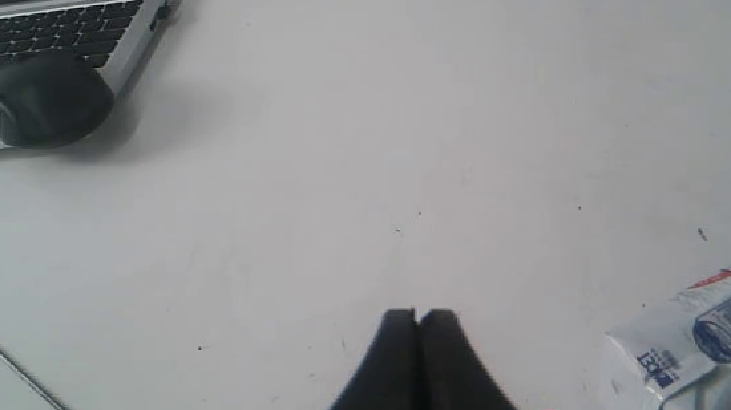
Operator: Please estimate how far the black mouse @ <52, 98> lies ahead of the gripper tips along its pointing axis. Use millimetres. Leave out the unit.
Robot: 288
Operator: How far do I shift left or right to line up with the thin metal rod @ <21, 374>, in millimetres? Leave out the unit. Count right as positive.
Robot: -172
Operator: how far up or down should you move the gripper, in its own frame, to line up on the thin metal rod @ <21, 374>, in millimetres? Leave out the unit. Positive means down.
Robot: 109
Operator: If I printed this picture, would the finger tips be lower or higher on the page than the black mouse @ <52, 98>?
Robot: lower
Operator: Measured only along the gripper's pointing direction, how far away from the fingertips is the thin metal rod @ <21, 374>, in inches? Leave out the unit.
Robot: 5.6
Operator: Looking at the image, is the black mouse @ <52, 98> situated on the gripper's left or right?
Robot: left
